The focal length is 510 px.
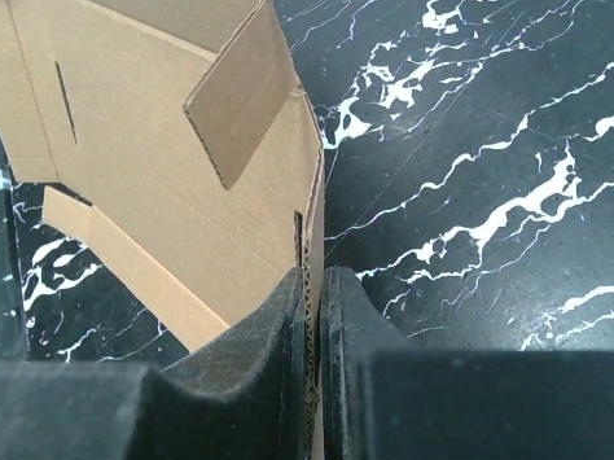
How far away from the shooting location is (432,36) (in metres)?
0.29

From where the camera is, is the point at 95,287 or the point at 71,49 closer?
the point at 71,49

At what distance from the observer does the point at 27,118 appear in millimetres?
319

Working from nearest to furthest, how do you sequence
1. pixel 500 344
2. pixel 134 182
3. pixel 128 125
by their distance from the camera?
pixel 500 344 → pixel 128 125 → pixel 134 182

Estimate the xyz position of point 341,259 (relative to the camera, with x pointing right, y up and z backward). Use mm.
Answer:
(18, -16, -268)

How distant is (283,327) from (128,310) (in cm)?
23.5

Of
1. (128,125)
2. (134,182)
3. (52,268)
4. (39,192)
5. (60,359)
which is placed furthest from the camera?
(39,192)

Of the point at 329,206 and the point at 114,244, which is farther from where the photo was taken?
the point at 114,244

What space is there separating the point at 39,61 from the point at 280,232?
190 mm

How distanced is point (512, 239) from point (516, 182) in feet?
0.10

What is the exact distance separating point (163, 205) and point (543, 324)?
0.623 feet

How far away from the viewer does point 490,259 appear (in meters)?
0.24

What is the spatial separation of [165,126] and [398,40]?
6.12 inches

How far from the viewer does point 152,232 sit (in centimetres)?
28.7

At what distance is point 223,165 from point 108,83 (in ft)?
0.49

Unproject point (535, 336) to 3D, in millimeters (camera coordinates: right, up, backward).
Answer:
(102, -47, -220)

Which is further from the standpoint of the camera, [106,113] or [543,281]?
[106,113]

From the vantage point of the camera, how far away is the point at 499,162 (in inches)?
9.97

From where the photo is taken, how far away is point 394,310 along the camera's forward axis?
24.9 centimetres

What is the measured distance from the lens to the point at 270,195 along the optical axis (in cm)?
19.1

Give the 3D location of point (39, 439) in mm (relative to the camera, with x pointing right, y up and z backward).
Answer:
(-16, -12, -31)

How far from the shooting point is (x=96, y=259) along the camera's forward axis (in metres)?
0.33

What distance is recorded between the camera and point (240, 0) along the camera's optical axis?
0.14m
